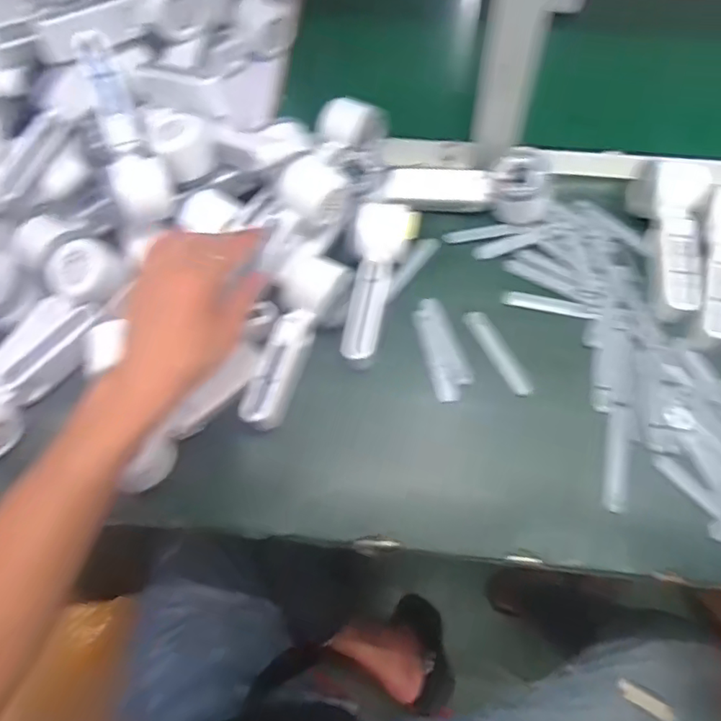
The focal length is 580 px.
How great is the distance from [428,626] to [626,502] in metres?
0.612

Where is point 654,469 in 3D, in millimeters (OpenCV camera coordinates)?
(260, 95, 509)

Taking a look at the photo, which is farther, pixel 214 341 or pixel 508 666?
pixel 508 666

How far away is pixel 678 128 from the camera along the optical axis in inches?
35.54

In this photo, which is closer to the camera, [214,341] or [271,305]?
[214,341]

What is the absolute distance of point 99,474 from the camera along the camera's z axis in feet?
1.325

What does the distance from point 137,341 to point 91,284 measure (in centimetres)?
15.9

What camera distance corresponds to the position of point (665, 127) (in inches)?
35.84

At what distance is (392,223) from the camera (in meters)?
0.580

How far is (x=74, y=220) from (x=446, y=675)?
2.663ft

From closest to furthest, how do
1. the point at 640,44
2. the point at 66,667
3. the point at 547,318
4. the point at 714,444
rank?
1. the point at 714,444
2. the point at 547,318
3. the point at 66,667
4. the point at 640,44

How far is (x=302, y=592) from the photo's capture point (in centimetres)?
80.4

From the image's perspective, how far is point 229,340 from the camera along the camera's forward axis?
1.510 ft

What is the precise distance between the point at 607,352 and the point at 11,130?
629 mm

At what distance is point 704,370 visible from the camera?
20.97 inches

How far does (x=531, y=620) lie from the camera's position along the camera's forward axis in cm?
105.7

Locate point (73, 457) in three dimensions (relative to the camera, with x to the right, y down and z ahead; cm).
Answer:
(-18.7, 6.2, 39.0)

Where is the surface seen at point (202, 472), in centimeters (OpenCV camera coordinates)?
(-13.8, 9.6, 52.2)

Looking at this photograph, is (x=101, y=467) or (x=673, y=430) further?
(x=673, y=430)

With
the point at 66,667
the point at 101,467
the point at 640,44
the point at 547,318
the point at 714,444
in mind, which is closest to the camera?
the point at 101,467

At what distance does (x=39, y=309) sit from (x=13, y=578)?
286 mm

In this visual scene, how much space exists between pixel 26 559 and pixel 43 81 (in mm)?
450

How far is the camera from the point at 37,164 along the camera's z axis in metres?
0.557
